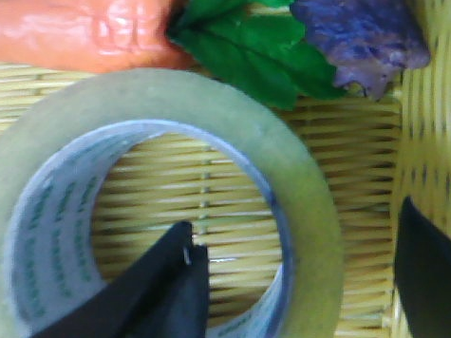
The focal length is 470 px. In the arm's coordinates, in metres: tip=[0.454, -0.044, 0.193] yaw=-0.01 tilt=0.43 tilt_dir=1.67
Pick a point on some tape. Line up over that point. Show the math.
Tape: at (311, 221)
Going straight down, the gripper lands at: (303, 242)
Gap right in the image ≈ 0.003 m
Gap up in the image ≈ 0.006 m
Image right, in the arm's axes = (cos(yaw), sin(yaw)) = (cos(-0.01), sin(-0.01)) = (1.000, -0.010)
Image up, in the arm's axes = (-sin(yaw), cos(yaw)) = (0.010, 1.000)
Move = gap right × image right + gap up × image up = 0.003 × (1.000, -0.010) + 0.006 × (0.010, 1.000) = (0.003, 0.006) m
Goal = tip + move = (0.454, -0.044) + (0.003, 0.006) = (0.457, -0.038) m
Length of the move = √(0.003² + 0.006²) = 0.007 m
Lined up before the move (within 0.02 m)? 0.007 < 0.02, so yes
